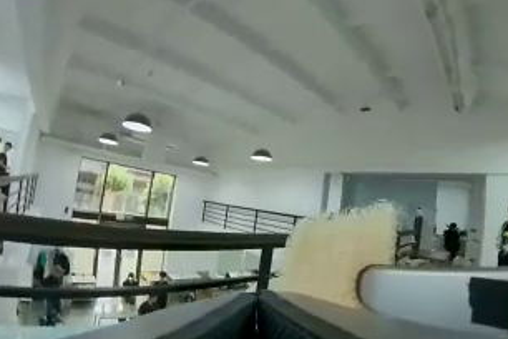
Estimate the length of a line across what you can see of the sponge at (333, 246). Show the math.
Actual size ≈ 6.2 cm
Opposite edges: (289, 236), (394, 260)
Size in pixels = √((394 − 289)² + (260 − 236)²) = 108 px
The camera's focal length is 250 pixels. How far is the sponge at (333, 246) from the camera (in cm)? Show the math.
Depth = focal length × actual size / size in pixels = 250 × 6.2 / 108 = 14.4 cm
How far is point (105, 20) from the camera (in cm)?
308.6
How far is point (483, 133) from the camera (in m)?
3.557
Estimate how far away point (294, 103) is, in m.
5.295
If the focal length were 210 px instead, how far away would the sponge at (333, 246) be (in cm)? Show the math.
Depth = focal length × actual size / size in pixels = 210 × 6.2 / 108 = 12.1 cm
